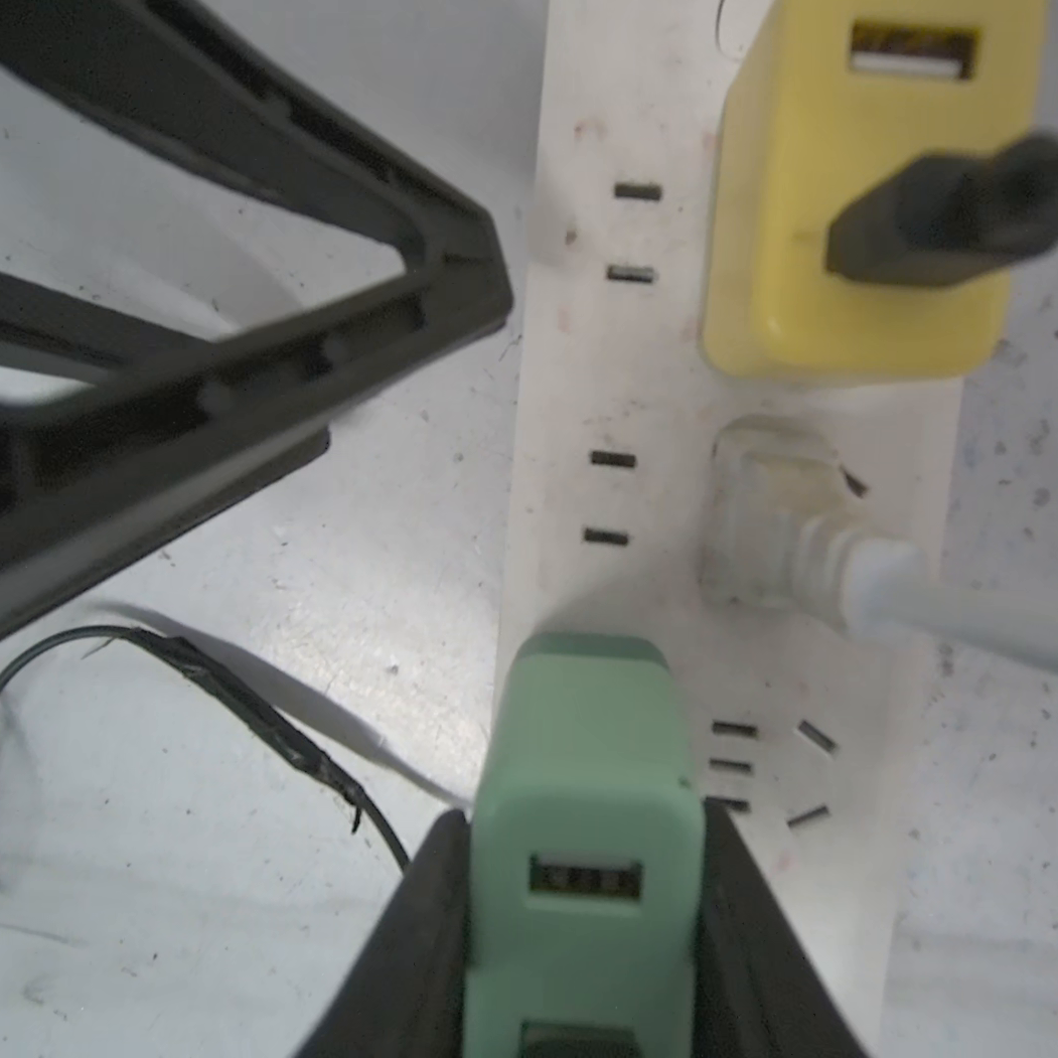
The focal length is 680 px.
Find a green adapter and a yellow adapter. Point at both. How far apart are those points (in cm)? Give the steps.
Green adapter: at (590, 824), depth: about 7.5 cm
Yellow adapter: at (892, 61), depth: about 8.3 cm
Gap across the image: about 9.1 cm
Depth gap = 8.3 - 7.5 = 0.8 cm
Distance = sqrt(gap across the image^2 + depth gap^2) = sqrt(9.1^2 + 0.8^2) = 9.1 cm
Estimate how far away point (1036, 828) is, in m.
0.144
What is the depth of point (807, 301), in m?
0.084
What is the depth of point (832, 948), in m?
0.134
